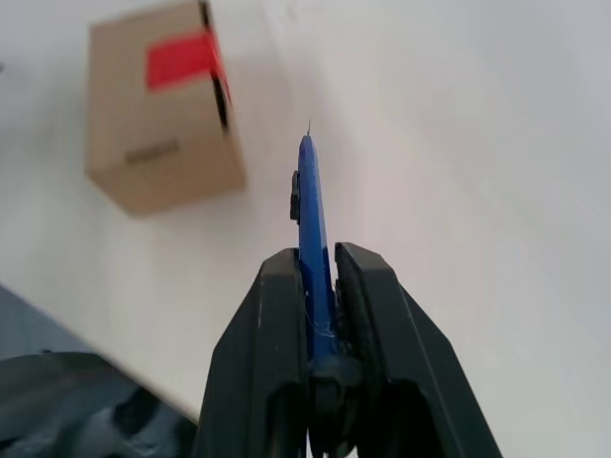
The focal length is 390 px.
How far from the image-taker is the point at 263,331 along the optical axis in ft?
0.206

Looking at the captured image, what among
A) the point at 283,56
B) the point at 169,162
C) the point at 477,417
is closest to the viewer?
the point at 477,417

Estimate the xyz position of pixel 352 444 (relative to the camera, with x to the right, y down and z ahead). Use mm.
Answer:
(8, 36, 64)

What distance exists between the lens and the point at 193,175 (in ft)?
0.828

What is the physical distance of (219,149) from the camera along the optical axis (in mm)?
238

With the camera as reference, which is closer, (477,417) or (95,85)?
(477,417)

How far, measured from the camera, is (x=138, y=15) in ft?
0.917

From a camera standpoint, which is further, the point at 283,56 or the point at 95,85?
the point at 283,56

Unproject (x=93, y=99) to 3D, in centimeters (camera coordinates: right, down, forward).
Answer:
(-13.9, -8.5, 24.8)

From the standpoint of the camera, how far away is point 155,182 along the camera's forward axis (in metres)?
0.248

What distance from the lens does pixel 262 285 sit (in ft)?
0.236

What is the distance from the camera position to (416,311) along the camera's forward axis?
2.71 inches

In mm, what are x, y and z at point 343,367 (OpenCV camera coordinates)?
(6, 23, 63)

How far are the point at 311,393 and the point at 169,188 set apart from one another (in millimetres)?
222

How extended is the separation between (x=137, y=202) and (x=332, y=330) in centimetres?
22.4

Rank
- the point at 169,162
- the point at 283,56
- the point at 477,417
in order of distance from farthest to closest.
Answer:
the point at 283,56
the point at 169,162
the point at 477,417

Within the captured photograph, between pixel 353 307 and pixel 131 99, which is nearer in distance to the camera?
pixel 353 307

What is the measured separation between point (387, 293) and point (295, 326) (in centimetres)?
1.8

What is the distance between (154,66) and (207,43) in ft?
0.127

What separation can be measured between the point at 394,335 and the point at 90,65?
0.291 metres

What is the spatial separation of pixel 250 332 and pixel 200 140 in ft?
0.610

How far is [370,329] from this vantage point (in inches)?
2.53

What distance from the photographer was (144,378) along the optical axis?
0.781ft
